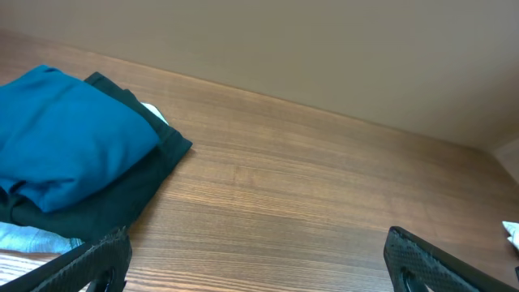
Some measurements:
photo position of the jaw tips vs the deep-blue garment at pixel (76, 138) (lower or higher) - Lower
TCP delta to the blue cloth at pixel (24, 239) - 30 centimetres to the left, 18 centimetres down, 17 centimetres forward
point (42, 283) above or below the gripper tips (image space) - Below
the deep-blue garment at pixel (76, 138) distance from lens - 34 centimetres
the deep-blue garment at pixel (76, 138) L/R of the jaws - Left
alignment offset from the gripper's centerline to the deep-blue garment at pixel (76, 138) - 24 centimetres to the left, 7 centimetres down
